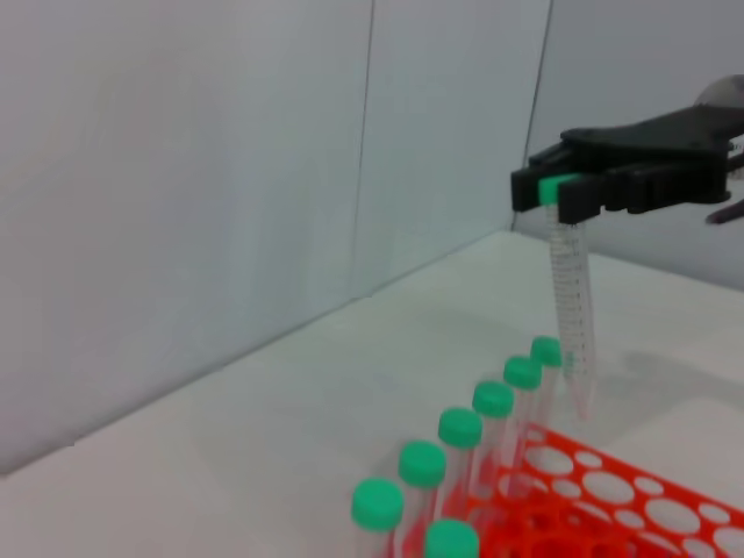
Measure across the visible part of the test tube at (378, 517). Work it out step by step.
Actual span ~ 1.9 cm
Endpoints: (352, 517), (401, 517)
Apparent span = 401 - 352 = 49 px
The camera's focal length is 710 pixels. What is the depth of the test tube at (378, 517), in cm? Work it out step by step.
Distance from the camera = focal length * actual span / apparent span = 710 * 1.9 / 49 = 27.5 cm
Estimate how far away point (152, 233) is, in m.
0.486
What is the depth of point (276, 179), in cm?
57.1
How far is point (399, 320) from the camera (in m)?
0.700
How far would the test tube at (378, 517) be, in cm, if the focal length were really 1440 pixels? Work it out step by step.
Distance from the camera = focal length * actual span / apparent span = 1440 * 1.9 / 49 = 55.8 cm
